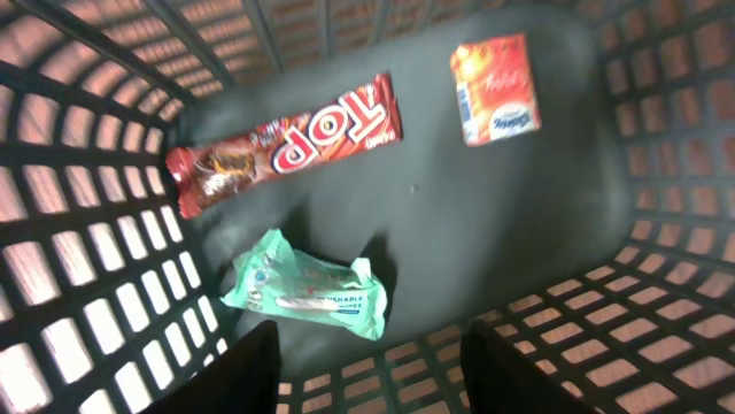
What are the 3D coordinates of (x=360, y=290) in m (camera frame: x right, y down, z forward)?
(-0.007, 0.059, 0.266)

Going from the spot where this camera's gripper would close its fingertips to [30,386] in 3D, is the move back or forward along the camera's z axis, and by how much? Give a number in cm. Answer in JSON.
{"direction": "forward", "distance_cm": 4.2}

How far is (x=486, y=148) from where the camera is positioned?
0.308m

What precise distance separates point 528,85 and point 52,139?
29.6 centimetres

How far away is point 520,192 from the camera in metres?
0.314

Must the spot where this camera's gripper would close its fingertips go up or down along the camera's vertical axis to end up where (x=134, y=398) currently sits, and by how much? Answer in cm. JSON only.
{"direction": "down", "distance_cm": 6.0}

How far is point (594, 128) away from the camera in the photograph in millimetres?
318

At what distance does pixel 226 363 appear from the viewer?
0.227 feet

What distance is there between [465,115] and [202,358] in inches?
10.11

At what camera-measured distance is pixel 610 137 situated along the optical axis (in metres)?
0.316

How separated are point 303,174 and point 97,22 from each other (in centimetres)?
16.3

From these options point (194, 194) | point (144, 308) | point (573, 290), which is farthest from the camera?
point (573, 290)

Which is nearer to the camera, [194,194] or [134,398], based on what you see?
[134,398]

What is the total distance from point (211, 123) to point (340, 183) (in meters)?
0.107

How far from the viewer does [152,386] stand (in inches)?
7.65

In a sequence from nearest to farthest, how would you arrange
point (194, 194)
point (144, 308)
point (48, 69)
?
point (48, 69) → point (144, 308) → point (194, 194)

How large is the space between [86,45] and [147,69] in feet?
0.132

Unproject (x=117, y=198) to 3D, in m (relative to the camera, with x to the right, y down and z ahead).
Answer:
(-0.146, -0.005, 0.214)

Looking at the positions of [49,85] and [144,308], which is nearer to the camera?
[49,85]

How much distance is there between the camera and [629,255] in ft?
1.010

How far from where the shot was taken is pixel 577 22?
0.303 m

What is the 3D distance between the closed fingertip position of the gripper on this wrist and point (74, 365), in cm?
14.2

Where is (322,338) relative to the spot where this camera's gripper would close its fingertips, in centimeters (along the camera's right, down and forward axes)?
(-3.8, 7.4, 21.0)

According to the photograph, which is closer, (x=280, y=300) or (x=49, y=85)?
(x=49, y=85)

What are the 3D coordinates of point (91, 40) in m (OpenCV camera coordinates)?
(-0.122, -0.073, 0.161)

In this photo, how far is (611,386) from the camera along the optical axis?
209mm

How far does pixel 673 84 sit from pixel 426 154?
177mm
